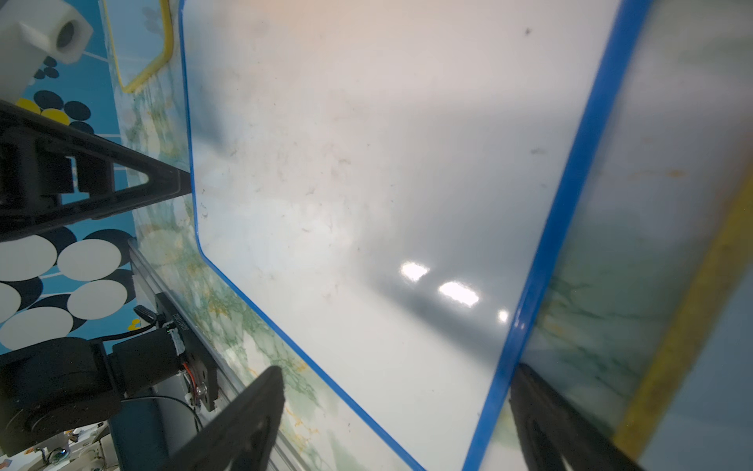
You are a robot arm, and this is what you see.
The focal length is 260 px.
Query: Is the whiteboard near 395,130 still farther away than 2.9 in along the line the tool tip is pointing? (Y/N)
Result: N
